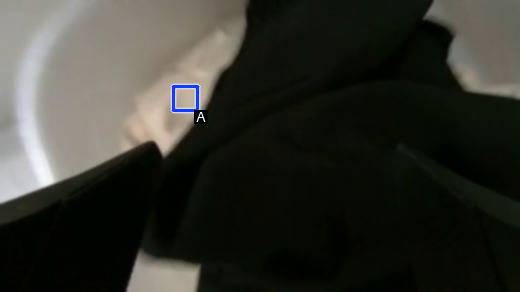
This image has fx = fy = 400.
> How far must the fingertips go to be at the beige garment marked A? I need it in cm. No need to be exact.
19
